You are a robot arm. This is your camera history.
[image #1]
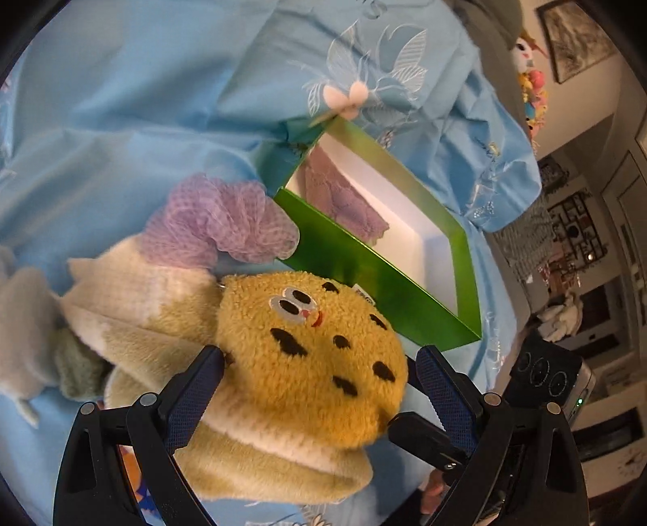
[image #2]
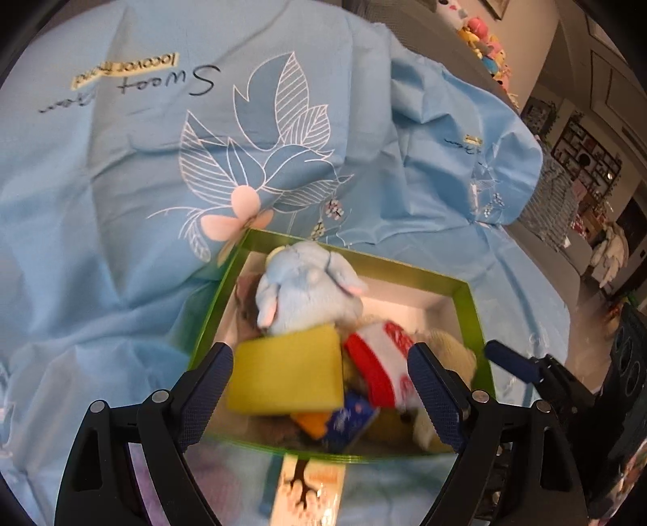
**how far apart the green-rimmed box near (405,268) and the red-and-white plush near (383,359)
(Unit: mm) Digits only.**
130

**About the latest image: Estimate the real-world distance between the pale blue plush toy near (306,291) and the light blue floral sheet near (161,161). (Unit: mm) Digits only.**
162

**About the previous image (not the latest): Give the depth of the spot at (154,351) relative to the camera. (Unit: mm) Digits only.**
95

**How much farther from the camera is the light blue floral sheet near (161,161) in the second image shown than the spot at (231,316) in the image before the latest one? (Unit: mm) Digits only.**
37

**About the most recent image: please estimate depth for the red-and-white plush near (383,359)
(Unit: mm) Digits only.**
173

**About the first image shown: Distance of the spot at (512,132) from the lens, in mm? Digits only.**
463

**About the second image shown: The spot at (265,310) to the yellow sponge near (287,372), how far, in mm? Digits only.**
53

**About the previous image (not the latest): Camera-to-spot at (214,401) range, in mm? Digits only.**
96

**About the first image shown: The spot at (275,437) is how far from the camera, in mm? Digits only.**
97

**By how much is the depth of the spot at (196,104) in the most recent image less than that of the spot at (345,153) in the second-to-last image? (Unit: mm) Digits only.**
168

